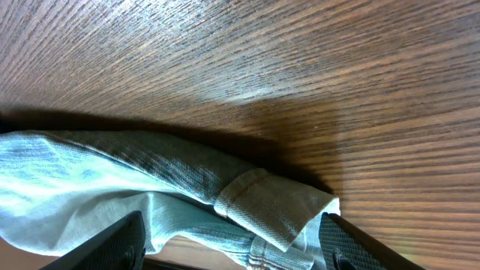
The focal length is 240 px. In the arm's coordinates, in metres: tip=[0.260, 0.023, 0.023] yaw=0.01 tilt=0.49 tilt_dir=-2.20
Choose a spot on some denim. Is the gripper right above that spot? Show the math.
Denim: at (82, 176)
Spot straight below the gripper: (245, 198)
Error right in the picture ≈ -0.114 m
Error up in the picture ≈ -0.044 m (measured parallel to the ground, though from here the point appears above the landing spot)
Picture right, in the arm's axes = (cos(yaw), sin(yaw)) = (cos(0.01), sin(0.01)) = (1.000, 0.010)
Picture up, in the arm's axes = (-sin(yaw), cos(yaw)) = (-0.010, 1.000)
Move = error right × picture right + error up × picture up = -0.114 × (1.000, 0.010) + (-0.044) × (-0.010, 1.000) = (-0.114, -0.045) m
Target = tip + move = (0.260, 0.023) + (-0.114, -0.045) = (0.146, -0.022) m
Length of the move = √((-0.114)² + (-0.045)²) = 0.123 m
Lined up (within 0.02 m)? 0.123 ≥ 0.02, so no
